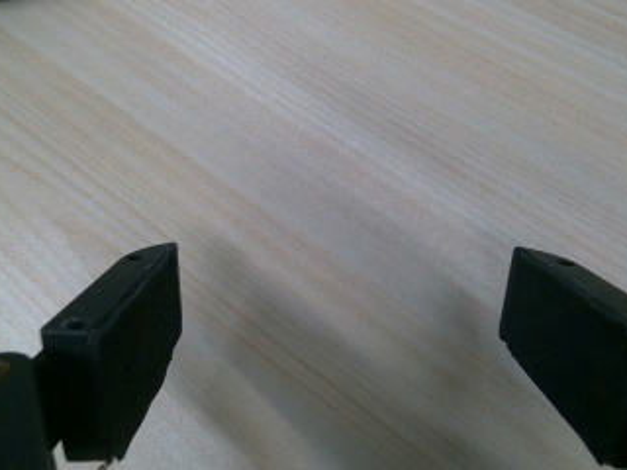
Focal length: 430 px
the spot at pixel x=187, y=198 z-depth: 125 mm
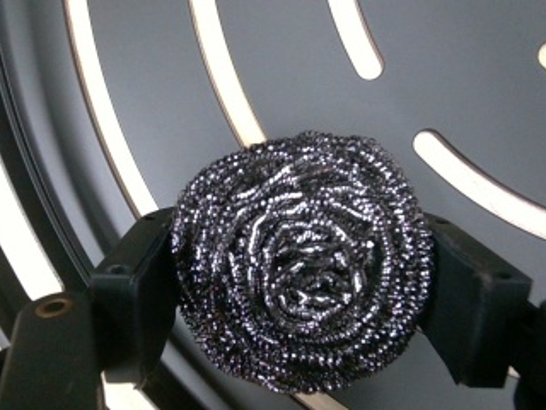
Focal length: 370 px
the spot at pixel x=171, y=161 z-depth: 116 mm
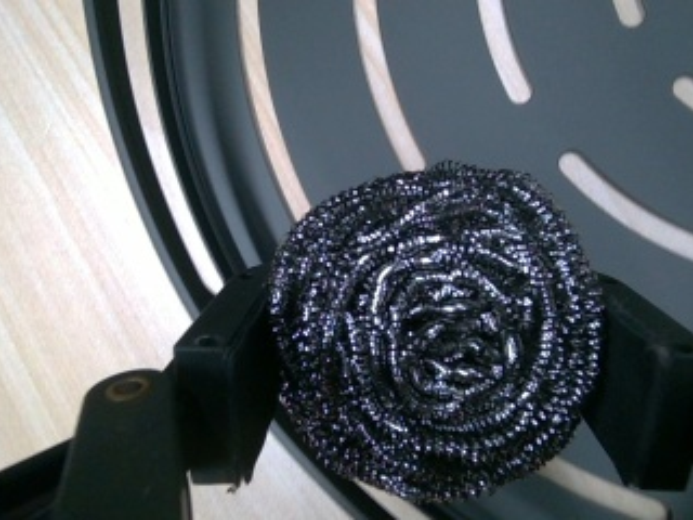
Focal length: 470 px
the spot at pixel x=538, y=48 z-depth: 145 mm
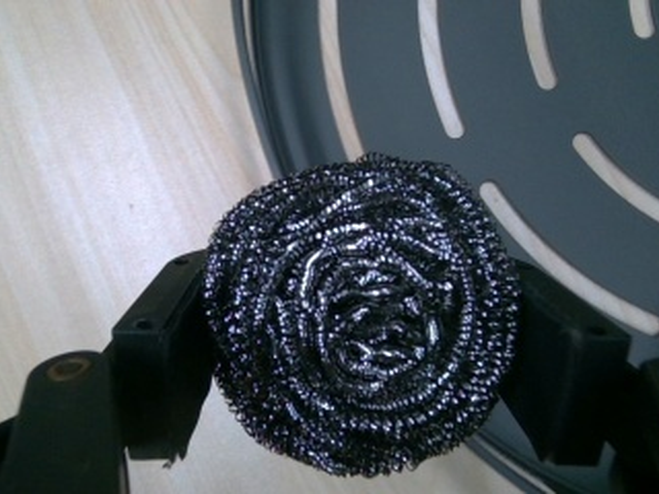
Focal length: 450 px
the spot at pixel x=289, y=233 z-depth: 66 mm
